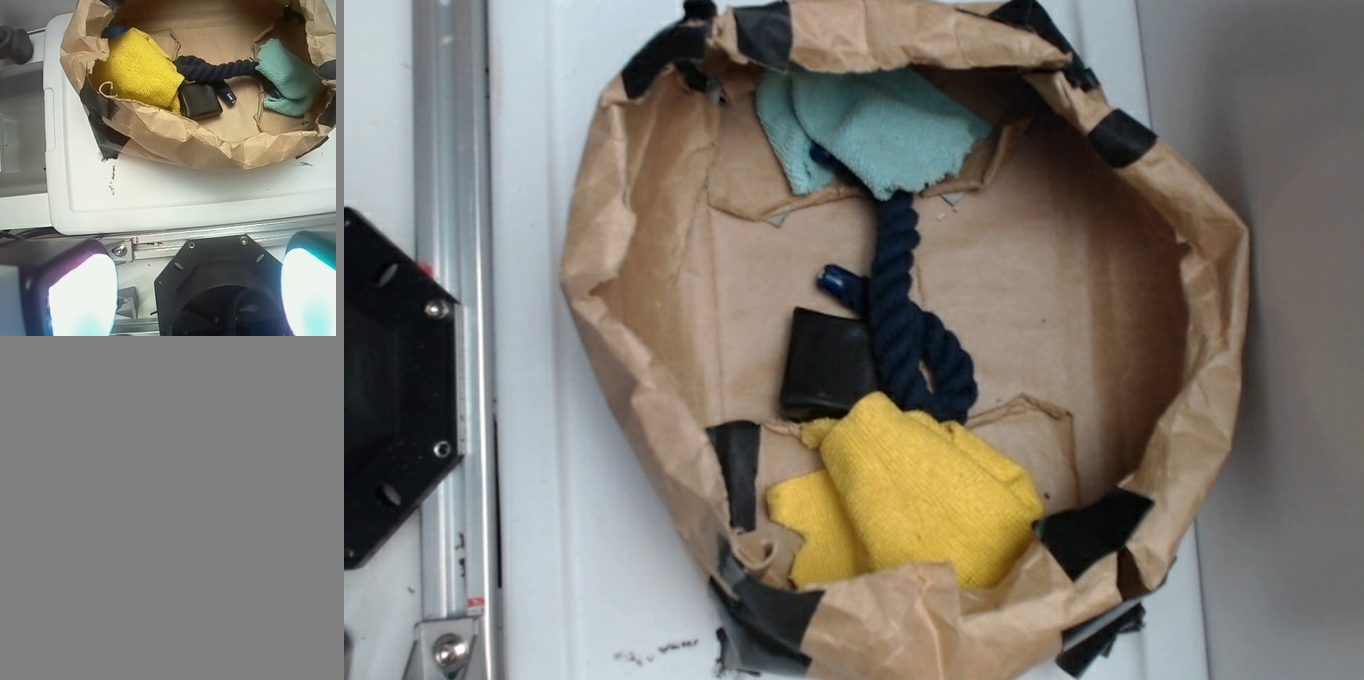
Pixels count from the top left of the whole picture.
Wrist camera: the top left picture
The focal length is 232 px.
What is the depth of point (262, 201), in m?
0.272
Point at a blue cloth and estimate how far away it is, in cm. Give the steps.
Position in the image: (287, 78)
Opposite edges: (258, 62), (312, 105)
Span in the image = sqrt((312 - 258)**2 + (105 - 62)**2) = 69 px
Physical span ~ 7.9 cm
Distance from the camera = focal length * physical span / span in the image = 232 * 7.9 / 69 = 26.6 cm
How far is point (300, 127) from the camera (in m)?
0.276
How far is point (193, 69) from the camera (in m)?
0.256
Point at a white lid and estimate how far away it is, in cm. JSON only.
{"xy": [210, 190], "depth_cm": 27.4}
